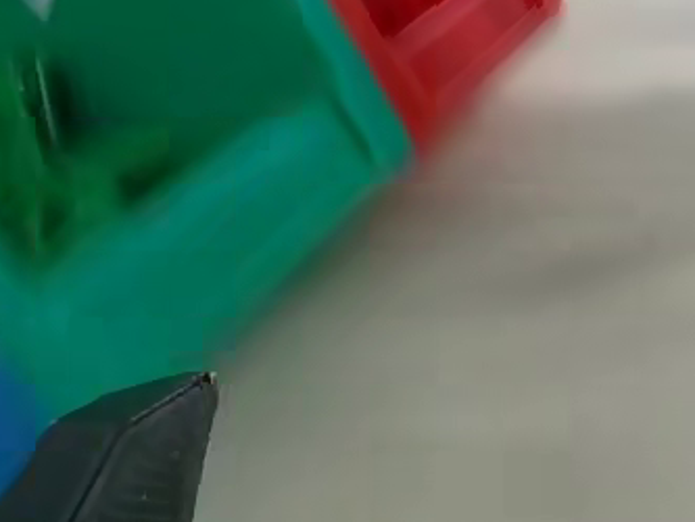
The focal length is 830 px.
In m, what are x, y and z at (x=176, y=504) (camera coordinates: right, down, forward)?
(-0.018, 0.026, 0.086)

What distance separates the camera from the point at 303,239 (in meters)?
0.199

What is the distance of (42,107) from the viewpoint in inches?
9.97

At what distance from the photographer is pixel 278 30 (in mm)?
212

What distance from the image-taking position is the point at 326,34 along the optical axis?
21.1 centimetres

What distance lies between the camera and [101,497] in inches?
2.66

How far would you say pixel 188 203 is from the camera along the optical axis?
0.590ft

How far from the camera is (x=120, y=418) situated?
0.077 m

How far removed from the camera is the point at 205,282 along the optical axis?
177 millimetres

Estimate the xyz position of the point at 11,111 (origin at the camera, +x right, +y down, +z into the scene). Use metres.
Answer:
(-0.094, -0.041, 0.248)

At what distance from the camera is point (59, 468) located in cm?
7.0

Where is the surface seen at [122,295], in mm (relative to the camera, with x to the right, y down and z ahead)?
(-42, 7, 161)
